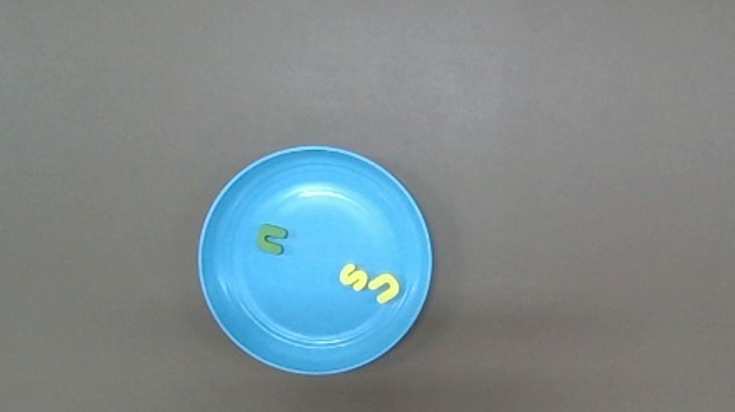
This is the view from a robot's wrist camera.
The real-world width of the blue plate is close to 7.8 inches.
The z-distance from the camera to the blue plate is 22.7 inches.
